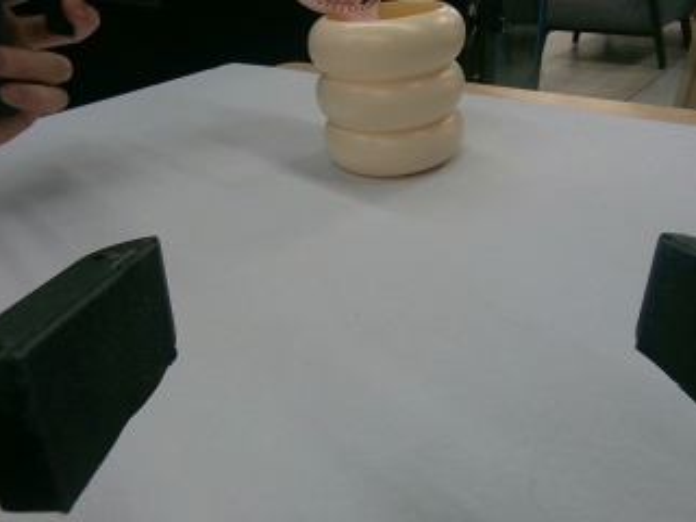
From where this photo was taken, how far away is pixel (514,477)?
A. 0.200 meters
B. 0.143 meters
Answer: B. 0.143 meters
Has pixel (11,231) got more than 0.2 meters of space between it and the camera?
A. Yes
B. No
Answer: A. Yes
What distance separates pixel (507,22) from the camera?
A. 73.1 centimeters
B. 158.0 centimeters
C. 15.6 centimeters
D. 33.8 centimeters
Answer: B. 158.0 centimeters
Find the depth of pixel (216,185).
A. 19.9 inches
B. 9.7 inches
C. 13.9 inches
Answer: C. 13.9 inches
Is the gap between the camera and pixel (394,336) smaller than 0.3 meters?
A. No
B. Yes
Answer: B. Yes
